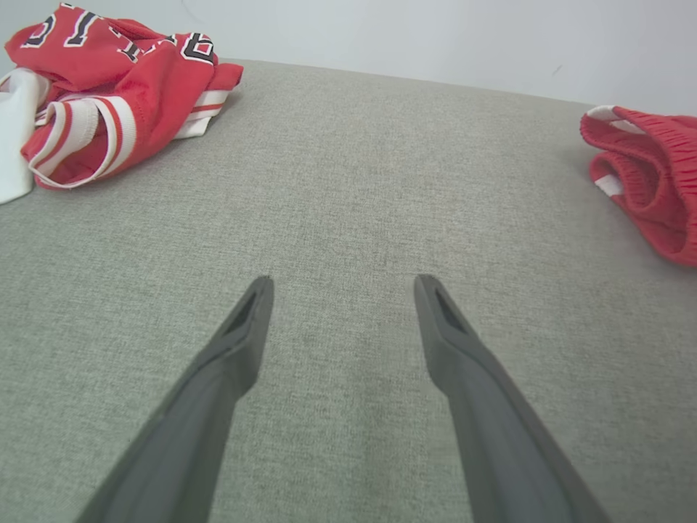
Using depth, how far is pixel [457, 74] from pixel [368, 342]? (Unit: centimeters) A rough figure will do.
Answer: around 55 centimetres
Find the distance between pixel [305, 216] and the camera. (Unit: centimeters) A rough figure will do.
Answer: around 20 centimetres
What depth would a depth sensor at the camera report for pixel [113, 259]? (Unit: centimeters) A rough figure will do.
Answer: around 18 centimetres
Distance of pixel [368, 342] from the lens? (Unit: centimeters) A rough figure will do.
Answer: around 16 centimetres
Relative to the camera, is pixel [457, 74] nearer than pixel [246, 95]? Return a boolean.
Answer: false
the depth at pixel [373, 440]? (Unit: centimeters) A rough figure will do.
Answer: around 14 centimetres
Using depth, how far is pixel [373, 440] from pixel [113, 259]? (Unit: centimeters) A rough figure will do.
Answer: around 16 centimetres
